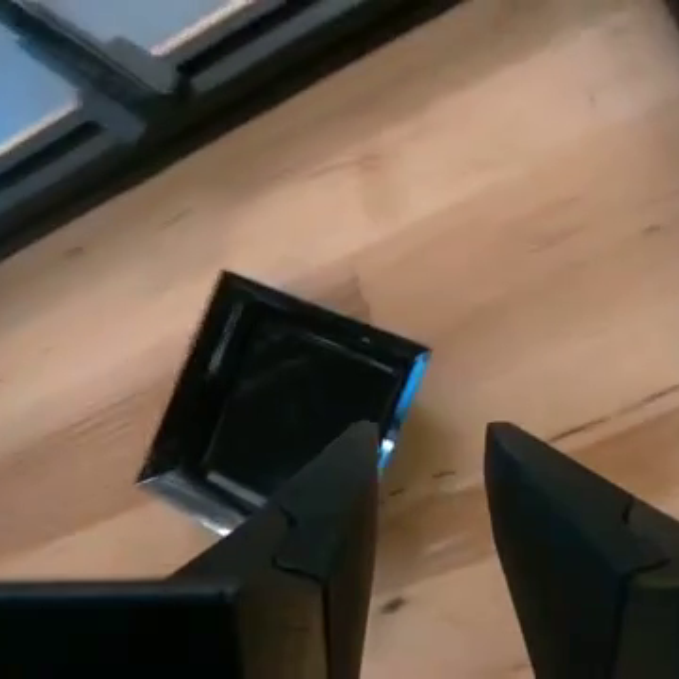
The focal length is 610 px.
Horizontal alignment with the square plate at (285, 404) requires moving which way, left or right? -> Easy: left.
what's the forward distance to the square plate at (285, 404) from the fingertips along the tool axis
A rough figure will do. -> About 5 cm.
